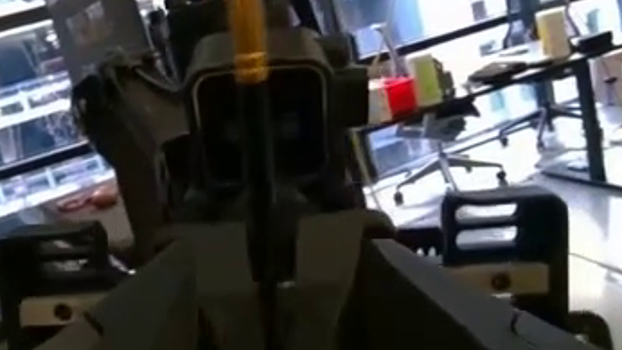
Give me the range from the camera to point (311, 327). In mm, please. 144 millimeters.
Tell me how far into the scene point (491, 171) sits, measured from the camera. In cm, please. 381.3 centimeters.
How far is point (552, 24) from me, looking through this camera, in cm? 282.9 centimeters.
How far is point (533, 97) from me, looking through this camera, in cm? 416.4 centimeters.
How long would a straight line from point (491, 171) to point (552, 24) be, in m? 1.194 meters.
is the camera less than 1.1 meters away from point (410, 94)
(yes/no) No.
